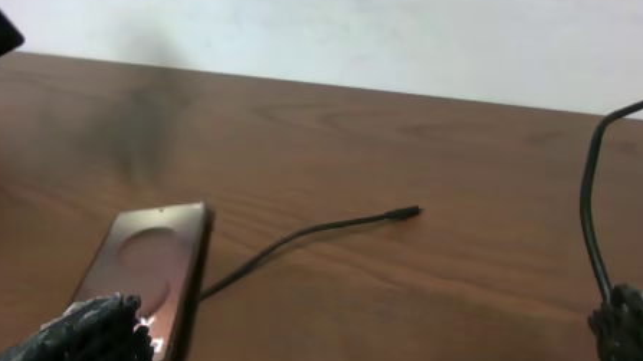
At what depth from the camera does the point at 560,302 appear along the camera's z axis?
0.985 ft

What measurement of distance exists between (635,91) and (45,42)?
88.2cm

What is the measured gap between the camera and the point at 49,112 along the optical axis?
63.4 centimetres

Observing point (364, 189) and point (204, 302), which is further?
point (364, 189)

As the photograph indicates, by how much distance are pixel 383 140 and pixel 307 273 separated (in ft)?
0.700

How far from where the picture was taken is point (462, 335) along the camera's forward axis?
0.940ft

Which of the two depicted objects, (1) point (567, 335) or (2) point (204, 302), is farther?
(2) point (204, 302)

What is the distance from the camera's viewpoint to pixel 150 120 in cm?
59.5

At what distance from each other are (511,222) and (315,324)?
184 millimetres

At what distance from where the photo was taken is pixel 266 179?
0.460 metres

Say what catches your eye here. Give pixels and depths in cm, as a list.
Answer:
- phone [157,271]: 36.1 cm

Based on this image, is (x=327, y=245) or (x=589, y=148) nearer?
(x=327, y=245)

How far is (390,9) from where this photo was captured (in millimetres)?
557

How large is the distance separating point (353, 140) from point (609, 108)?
0.303m

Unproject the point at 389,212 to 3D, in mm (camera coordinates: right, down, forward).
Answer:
(58, 26, 391)

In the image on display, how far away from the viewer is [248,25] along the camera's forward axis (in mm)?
643

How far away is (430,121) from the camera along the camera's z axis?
538mm

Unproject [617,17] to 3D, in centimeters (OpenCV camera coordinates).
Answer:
(31.6, -17.3, 46.7)
